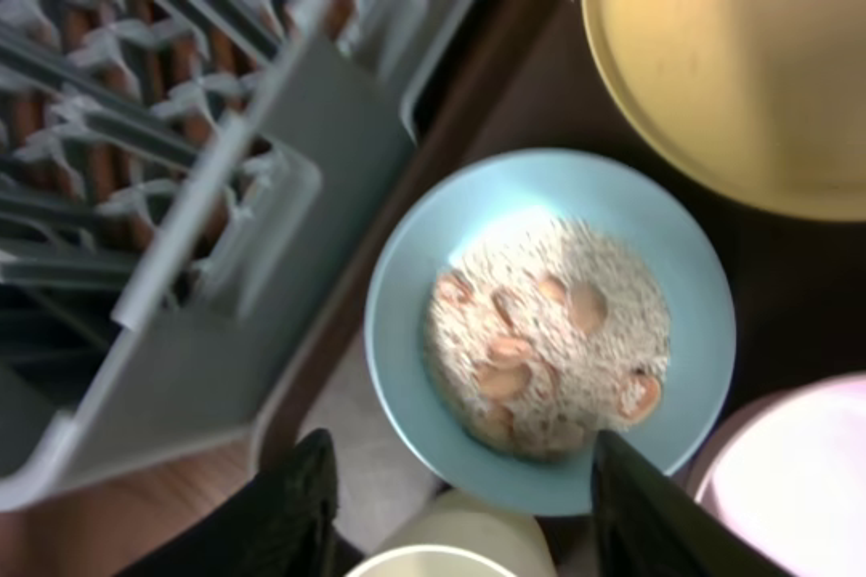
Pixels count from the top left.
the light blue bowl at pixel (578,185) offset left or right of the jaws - 42 mm to the right.
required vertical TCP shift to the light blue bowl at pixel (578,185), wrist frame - 27 mm up.
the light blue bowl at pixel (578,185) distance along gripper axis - 112 mm.
